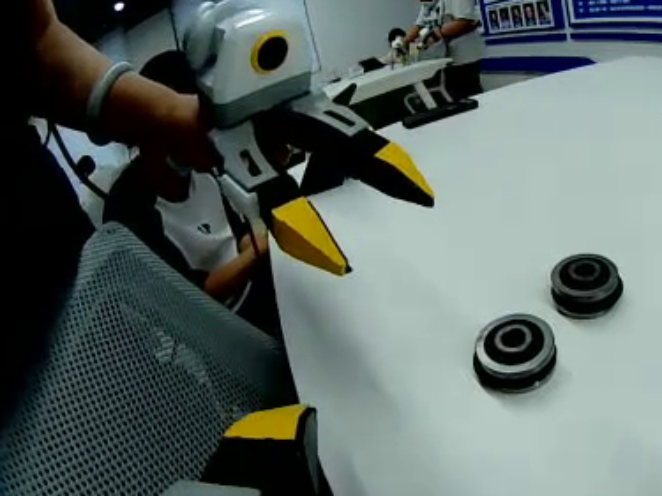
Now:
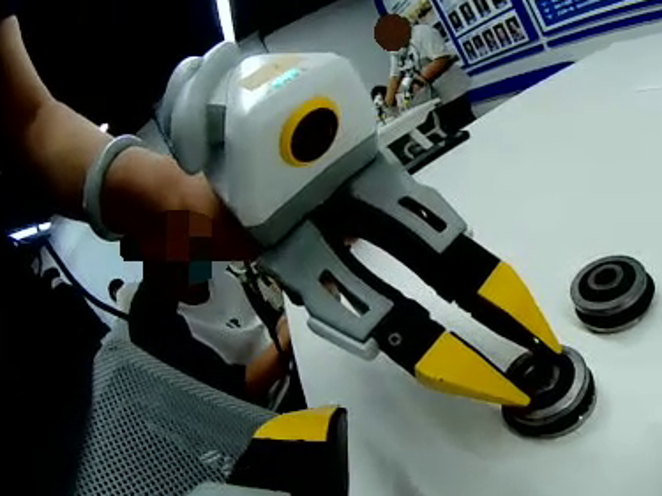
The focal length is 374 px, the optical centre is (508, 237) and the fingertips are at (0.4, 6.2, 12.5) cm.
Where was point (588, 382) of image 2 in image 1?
[552, 353]
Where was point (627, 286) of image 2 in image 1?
[602, 282]
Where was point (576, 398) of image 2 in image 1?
[540, 365]
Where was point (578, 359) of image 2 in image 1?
[548, 332]
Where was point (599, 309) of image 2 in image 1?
[573, 295]
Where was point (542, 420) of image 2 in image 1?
[507, 375]
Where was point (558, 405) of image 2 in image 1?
[523, 366]
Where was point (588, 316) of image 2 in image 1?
[562, 299]
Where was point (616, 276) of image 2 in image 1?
[595, 271]
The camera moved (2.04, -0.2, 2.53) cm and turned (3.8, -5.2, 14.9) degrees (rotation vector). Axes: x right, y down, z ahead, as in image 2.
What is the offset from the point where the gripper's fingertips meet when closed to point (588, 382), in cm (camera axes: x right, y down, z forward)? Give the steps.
In image 1: (552, 353)
Lens distortion: small
Without the rotation = (552, 353) rotated by (-3.8, 5.2, -14.9) degrees = (621, 363)
Parallax in x = 621 - 588 = 33 px
Pixels from centre = 621 - 508 = 113 px
Depth = (focal length * move right - pixels from centre * move ahead) / parallax = (374 * 2.04 - 113 * 2.53) / 33 = (762.96 - 285.89) / 33 = 477.07 / 33 = 14.5 cm
Right of the camera ≈ 3.4 cm
Down from the camera ≈ 6.0 cm
From the fingertips = (right, down, depth) - fingertips = (3.4, 6.0, 14.5) - (0.4, 6.2, 12.5) = (3.0, -0.2, 2.0) cm
Between the fingers? no
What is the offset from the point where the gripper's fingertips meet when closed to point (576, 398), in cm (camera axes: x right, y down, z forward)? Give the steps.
In image 1: (540, 365)
Lens distortion: large, but it mostly cancels out here
Without the rotation = (540, 365) rotated by (-3.8, 5.2, -14.9) degrees = (612, 378)
Parallax in x = 612 - 576 = 36 px
Pixels from centre = 612 - 508 = 104 px
Depth = (focal length * move right - pixels from centre * move ahead) / parallax = (374 * 2.04 - 104 * 2.53) / 36 = (762.96 - 263.12) / 36 = 499.84 / 36 = 13.9 cm
Right of the camera ≈ 2.8 cm
Down from the camera ≈ 6.5 cm
From the fingertips = (right, down, depth) - fingertips = (2.8, 6.5, 13.9) - (0.4, 6.2, 12.5) = (2.4, 0.3, 1.4) cm
Between the fingers? maybe
